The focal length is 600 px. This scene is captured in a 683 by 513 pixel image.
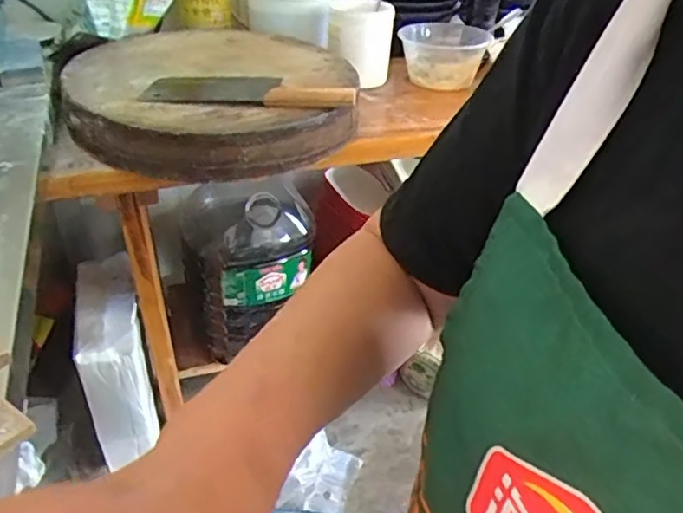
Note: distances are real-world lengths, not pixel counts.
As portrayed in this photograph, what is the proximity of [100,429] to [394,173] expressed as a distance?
3.071 feet

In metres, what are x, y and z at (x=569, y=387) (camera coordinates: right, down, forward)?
(0.067, 0.038, 0.174)

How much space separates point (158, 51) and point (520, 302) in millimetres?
887

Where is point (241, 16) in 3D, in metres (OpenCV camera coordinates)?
(-0.207, -0.496, 1.232)

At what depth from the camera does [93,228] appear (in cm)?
121.5

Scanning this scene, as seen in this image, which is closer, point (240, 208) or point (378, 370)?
point (378, 370)

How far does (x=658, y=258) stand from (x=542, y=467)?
7.0 cm

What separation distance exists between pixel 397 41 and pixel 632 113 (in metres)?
1.008

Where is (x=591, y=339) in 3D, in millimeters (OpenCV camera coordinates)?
(72, 24, 171)

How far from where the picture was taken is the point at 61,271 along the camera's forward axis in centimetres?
124.6

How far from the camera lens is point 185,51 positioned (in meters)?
0.935

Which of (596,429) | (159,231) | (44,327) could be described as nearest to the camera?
(596,429)

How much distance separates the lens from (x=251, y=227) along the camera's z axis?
114.8cm

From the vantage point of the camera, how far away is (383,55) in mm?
1119

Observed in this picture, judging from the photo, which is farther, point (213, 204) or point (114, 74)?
point (213, 204)

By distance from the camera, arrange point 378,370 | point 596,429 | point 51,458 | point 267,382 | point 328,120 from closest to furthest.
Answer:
point 596,429 → point 267,382 → point 378,370 → point 328,120 → point 51,458

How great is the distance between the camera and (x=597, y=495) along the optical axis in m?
0.161

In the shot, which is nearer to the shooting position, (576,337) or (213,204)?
(576,337)

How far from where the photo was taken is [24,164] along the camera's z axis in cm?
63.1

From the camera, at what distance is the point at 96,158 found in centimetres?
78.6

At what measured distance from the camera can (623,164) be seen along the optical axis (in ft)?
0.655

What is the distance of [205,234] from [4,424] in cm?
82.2

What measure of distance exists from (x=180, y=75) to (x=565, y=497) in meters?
0.839
